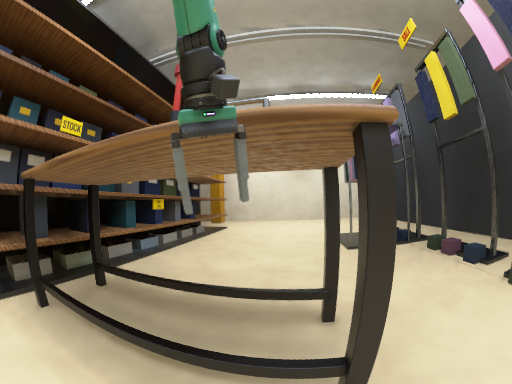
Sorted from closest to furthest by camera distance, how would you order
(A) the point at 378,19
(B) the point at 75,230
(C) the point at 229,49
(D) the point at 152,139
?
(D) the point at 152,139 → (B) the point at 75,230 → (A) the point at 378,19 → (C) the point at 229,49

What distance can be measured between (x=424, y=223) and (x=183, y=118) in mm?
5062

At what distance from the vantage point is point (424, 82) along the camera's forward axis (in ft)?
5.923

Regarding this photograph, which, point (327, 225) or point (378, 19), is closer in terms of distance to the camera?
point (327, 225)

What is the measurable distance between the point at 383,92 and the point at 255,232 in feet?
16.028

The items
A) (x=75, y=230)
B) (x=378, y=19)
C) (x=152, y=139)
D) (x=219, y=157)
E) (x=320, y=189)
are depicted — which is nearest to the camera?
(x=152, y=139)

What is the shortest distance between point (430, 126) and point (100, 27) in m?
5.621

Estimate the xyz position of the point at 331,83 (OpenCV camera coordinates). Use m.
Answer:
(1.889, -2.715, 4.455)

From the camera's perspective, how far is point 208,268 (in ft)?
6.444

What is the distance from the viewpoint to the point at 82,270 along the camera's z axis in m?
1.360

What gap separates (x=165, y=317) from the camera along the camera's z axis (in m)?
0.960

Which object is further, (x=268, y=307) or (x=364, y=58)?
(x=364, y=58)

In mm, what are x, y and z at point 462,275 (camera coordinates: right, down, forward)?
(1626, 657, 946)

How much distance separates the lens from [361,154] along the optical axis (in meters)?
0.394

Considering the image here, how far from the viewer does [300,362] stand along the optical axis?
42.8 cm

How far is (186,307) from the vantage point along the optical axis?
1.114 metres

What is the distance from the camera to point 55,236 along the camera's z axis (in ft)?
3.917

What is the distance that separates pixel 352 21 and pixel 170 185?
167.85 inches

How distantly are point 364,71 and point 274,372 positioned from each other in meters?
5.267

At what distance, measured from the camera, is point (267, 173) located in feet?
24.687

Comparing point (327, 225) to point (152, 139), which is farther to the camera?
point (327, 225)

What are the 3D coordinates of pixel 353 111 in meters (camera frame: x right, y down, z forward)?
(0.195, -0.161, 0.360)

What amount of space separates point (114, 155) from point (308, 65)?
4452 mm
